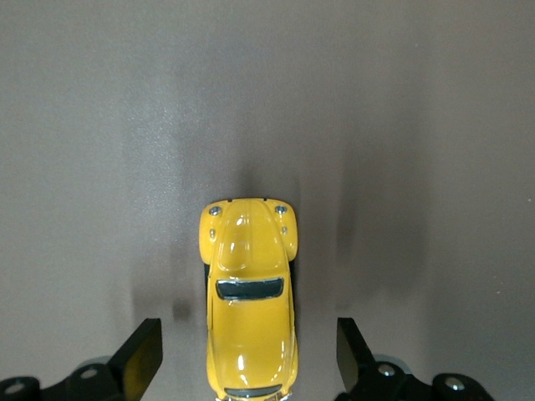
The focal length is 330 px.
Query: Is the yellow beetle car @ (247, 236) less than 0.024 m from the gripper's fingertips?
Result: no
